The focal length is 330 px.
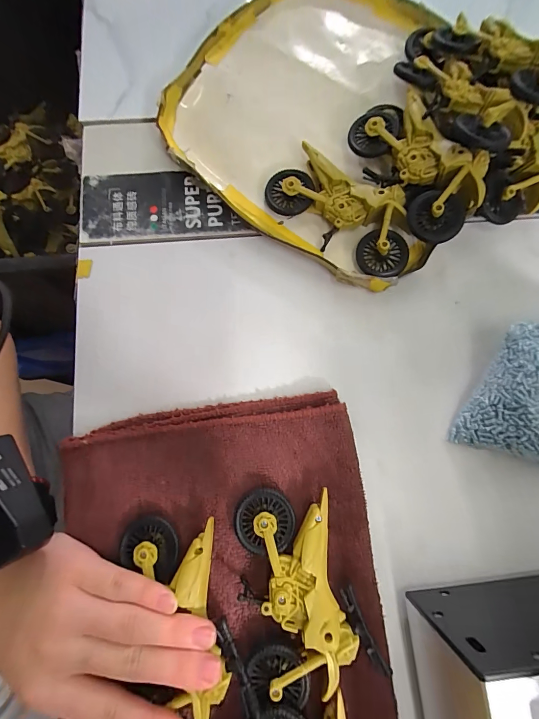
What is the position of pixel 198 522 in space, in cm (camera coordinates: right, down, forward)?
(-4.6, 10.6, 21.8)

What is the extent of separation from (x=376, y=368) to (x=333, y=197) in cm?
13.2

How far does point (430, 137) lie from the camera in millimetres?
245

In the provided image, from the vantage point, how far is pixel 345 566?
211 millimetres

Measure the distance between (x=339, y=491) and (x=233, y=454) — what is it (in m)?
0.074

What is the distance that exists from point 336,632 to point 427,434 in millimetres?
136

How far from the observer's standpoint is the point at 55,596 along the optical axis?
18.5 centimetres

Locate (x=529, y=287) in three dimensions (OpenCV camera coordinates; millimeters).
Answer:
(206, -57, 265)

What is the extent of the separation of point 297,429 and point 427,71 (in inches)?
11.49

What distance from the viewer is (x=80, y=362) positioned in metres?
0.249

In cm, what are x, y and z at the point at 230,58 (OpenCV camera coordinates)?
(-3.2, -25.1, 27.9)

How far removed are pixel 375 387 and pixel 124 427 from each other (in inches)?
7.05

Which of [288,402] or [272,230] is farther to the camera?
[272,230]

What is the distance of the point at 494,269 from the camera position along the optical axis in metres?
0.265

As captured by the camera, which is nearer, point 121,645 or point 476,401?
point 121,645

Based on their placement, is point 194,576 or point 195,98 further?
point 195,98

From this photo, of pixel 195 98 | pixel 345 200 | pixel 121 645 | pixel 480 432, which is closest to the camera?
pixel 121 645

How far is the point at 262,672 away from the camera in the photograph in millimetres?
194

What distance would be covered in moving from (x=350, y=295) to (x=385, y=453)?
0.120 metres

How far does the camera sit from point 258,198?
27.2 centimetres

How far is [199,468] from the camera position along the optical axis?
0.224 m

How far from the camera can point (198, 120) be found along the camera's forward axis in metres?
0.284

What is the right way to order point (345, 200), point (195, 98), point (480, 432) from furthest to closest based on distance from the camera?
point (195, 98)
point (345, 200)
point (480, 432)
